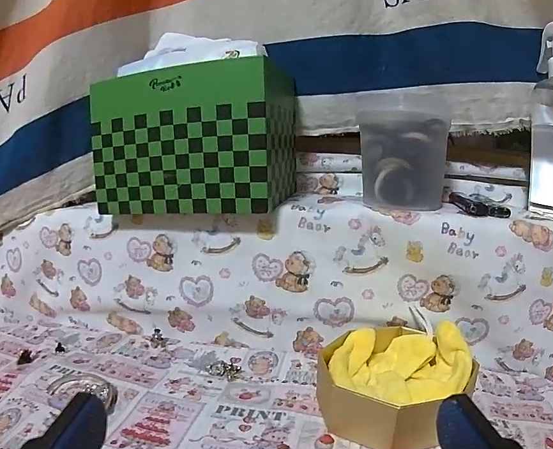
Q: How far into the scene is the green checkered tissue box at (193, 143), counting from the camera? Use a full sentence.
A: The green checkered tissue box at (193, 143) has a depth from the camera of 32.2 cm.
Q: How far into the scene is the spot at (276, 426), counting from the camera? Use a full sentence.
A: The spot at (276, 426) has a depth from the camera of 25.3 cm.
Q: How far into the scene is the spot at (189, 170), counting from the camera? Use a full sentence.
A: The spot at (189, 170) has a depth from the camera of 32.9 cm.
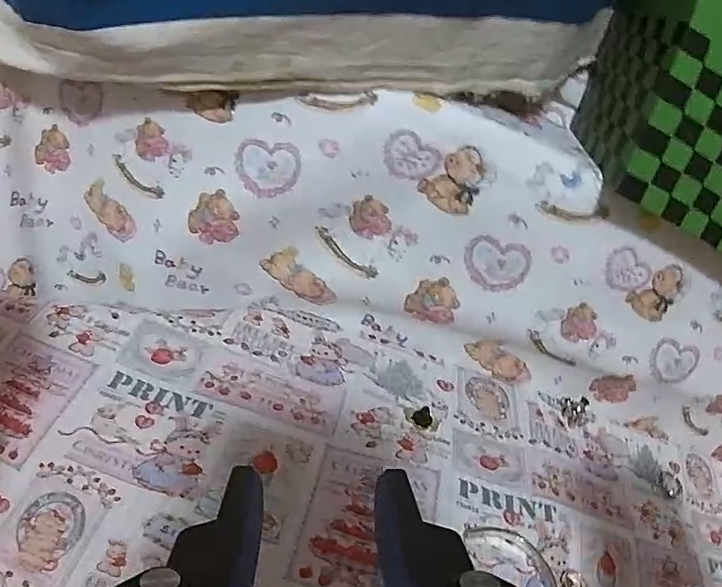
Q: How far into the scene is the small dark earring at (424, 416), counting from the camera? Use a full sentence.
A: The small dark earring at (424, 416) has a depth from the camera of 26.7 cm.
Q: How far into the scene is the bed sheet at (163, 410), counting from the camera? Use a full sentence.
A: The bed sheet at (163, 410) has a depth from the camera of 22.9 cm.
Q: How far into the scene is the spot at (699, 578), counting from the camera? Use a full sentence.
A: The spot at (699, 578) has a depth from the camera of 22.0 cm.
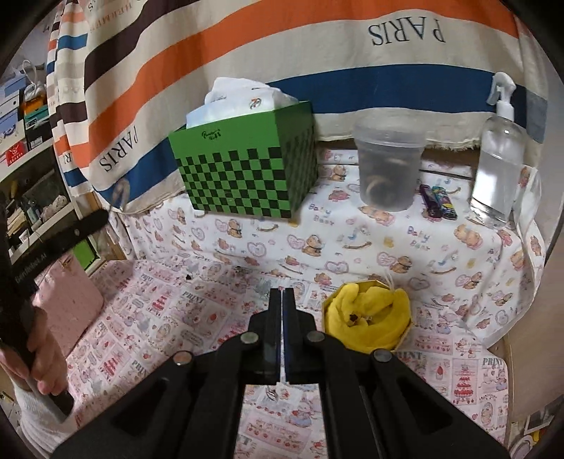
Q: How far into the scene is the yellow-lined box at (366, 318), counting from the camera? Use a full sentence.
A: The yellow-lined box at (366, 318) has a depth from the camera of 26.9 cm.
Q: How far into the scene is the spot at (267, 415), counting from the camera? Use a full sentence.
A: The spot at (267, 415) has a depth from the camera of 19.0 cm.
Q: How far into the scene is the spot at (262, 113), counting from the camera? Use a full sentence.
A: The spot at (262, 113) has a depth from the camera of 19.3 cm.
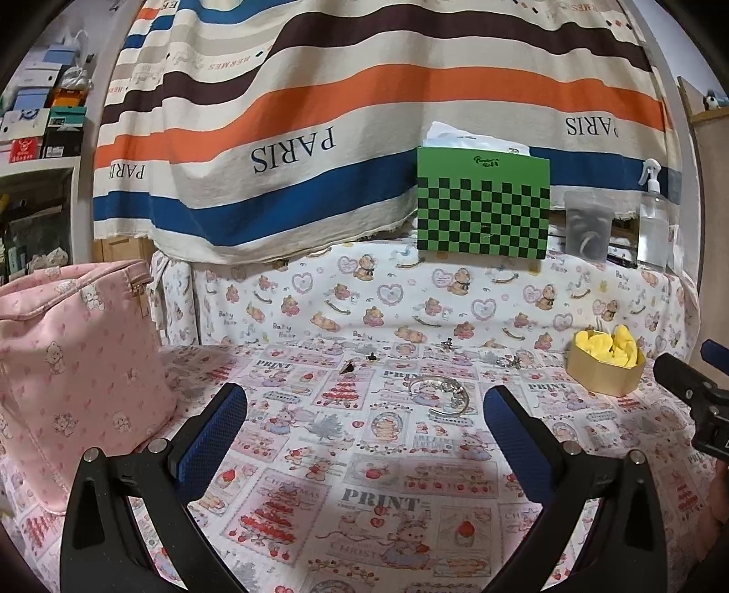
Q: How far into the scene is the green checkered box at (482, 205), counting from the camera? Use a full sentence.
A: The green checkered box at (482, 205) has a depth from the camera of 30.4 cm.
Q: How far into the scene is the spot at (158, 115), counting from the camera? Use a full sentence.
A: The spot at (158, 115) has a depth from the camera of 34.3 cm.
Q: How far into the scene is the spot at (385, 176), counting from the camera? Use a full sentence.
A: The spot at (385, 176) has a depth from the camera of 36.8 cm.
